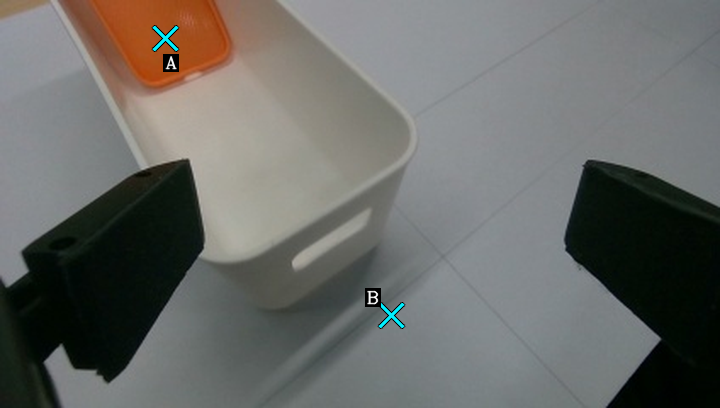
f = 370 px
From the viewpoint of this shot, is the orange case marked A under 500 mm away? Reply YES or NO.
YES
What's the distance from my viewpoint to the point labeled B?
202 mm
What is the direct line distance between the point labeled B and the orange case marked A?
252 mm
